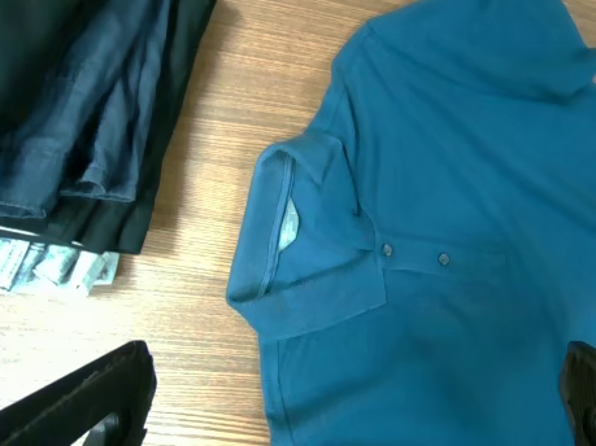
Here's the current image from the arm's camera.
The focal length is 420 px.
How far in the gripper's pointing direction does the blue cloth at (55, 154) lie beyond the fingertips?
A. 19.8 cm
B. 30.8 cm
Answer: A
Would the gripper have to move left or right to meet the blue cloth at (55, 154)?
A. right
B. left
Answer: B
